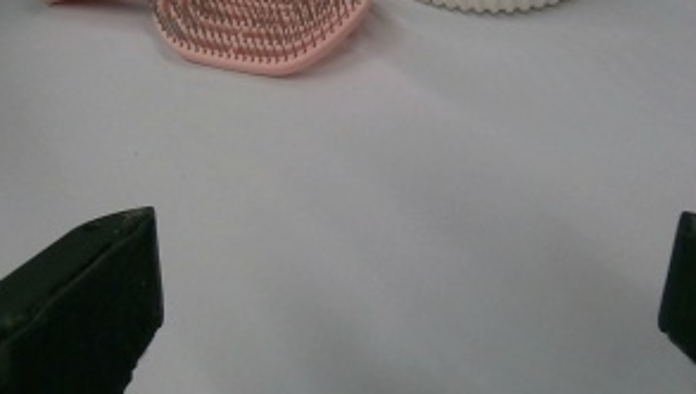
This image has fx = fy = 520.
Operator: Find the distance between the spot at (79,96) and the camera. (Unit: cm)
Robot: 26.0 centimetres
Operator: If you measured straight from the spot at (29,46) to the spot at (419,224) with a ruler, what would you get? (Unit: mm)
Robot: 256 millimetres
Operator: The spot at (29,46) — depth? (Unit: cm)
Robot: 29.6 centimetres
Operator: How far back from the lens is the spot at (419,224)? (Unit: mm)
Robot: 183 millimetres
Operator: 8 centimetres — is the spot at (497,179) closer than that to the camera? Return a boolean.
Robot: false
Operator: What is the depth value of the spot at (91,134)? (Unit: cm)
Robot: 24.0 centimetres
